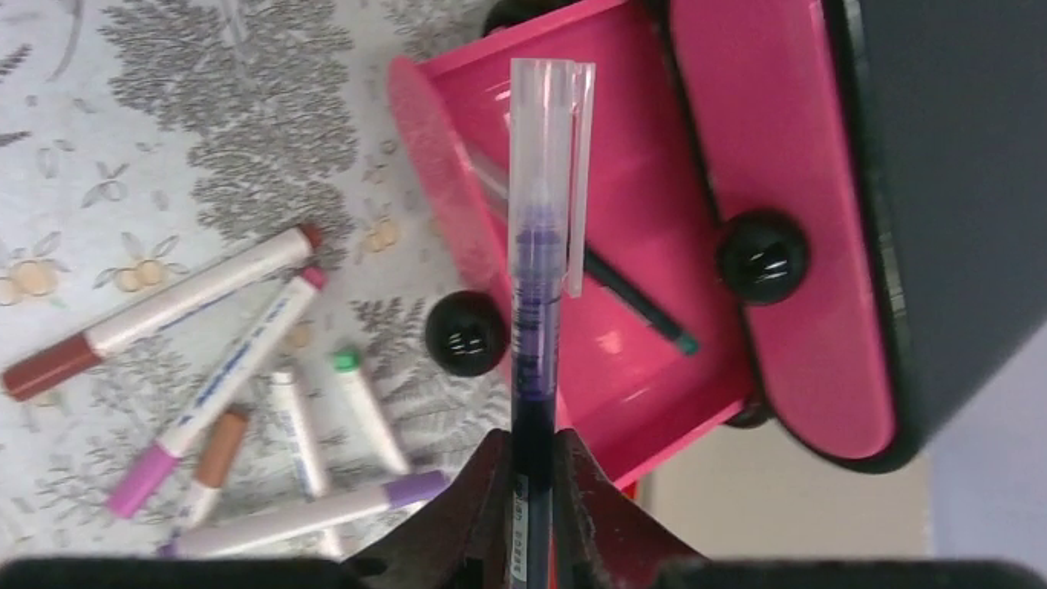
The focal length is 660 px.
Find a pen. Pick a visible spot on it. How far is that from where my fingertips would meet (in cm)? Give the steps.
Where the fingertips would meet: pixel (532, 441), depth ≈ 14.9 cm
Pen: pixel (247, 352), depth ≈ 26.7 cm
Ahead = object depth − fingertip depth = 26.7 − 14.9 = 11.8 cm
Right of the fingertips ≈ -11.6 cm
Down from the fingertips ≈ -2.1 cm
Distance = √(ahead² + right² + down²) = √(11.8² + (-11.6)² + (-2.1)²) = 16.7 cm
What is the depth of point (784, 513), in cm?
44.5
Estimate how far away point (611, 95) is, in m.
0.25
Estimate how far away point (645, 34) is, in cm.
23.3
